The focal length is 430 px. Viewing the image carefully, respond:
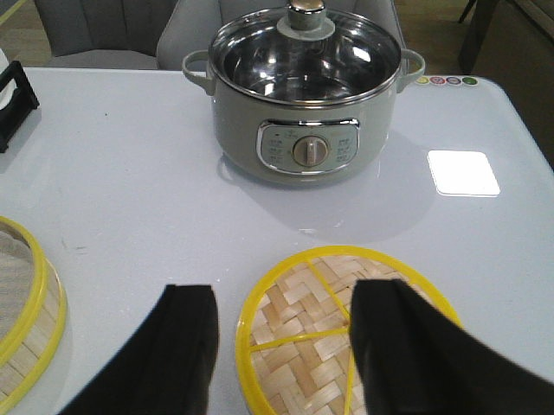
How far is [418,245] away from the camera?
50.8 centimetres

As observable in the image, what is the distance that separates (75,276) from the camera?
471 millimetres

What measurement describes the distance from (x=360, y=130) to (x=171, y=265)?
0.878ft

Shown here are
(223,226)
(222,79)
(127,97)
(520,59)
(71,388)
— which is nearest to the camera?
(71,388)

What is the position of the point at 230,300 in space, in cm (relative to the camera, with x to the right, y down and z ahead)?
(-4.7, 11.1, 45.7)

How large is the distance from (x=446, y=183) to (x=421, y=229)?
9.6 cm

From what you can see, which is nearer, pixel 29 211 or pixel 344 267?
pixel 344 267

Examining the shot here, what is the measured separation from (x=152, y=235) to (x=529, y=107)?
1258 mm

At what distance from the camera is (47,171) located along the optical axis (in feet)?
1.92

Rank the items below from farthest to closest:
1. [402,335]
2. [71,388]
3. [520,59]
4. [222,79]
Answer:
[520,59] > [222,79] > [71,388] > [402,335]

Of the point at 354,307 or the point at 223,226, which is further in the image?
the point at 223,226

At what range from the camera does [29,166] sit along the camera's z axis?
0.59m

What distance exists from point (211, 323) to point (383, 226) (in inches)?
17.80

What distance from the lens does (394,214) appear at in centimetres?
54.2

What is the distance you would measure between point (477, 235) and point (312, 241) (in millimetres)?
201

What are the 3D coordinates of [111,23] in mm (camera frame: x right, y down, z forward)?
(-516, -551, 1362)

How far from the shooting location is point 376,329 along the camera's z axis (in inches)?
3.51

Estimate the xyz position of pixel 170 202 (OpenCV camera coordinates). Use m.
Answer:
(-0.133, 0.007, 0.550)

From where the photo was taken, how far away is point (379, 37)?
55.7 centimetres

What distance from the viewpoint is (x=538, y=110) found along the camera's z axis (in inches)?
49.57

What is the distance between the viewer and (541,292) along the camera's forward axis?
1.530 feet

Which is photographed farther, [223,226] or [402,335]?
[223,226]

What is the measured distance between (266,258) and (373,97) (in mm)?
221
